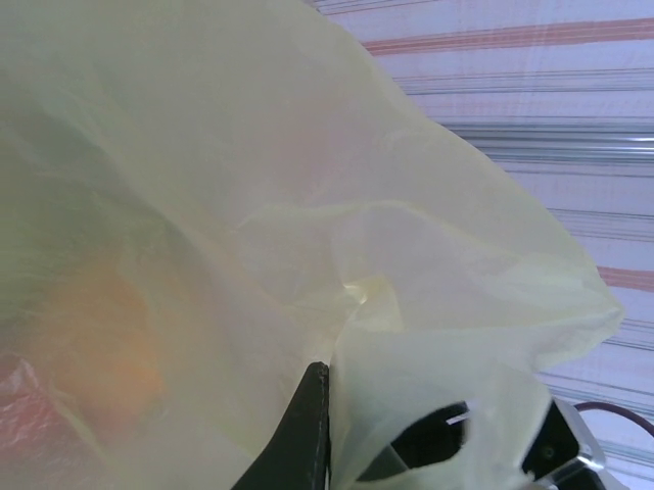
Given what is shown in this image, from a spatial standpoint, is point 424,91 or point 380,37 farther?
point 424,91

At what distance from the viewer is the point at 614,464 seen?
0.70m

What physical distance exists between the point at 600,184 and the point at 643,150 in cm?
8.5

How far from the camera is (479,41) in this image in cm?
55.9

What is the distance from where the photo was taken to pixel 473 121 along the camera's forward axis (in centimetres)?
78.7

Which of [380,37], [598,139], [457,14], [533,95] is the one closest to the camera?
[457,14]

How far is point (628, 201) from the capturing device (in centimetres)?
72.8

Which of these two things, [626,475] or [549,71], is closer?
[549,71]

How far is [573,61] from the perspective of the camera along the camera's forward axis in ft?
1.86

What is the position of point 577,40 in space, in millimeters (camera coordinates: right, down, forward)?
(341, -270, 527)

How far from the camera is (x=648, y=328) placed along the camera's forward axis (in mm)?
692

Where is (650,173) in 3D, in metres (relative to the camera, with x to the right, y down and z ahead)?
(0.601, -0.127, 0.723)

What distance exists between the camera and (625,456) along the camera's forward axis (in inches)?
27.16

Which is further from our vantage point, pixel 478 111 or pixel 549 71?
pixel 478 111

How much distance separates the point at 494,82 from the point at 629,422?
2.082ft

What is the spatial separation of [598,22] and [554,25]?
49 millimetres

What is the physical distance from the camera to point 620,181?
0.74 m

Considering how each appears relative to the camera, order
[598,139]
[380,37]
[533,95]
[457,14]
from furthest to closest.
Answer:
[598,139]
[533,95]
[380,37]
[457,14]

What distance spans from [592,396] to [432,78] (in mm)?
631

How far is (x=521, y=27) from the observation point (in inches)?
20.47

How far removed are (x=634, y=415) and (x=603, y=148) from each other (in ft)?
1.58

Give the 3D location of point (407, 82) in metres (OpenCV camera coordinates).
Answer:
(0.147, -0.280, 0.693)

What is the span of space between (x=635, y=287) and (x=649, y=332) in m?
0.08
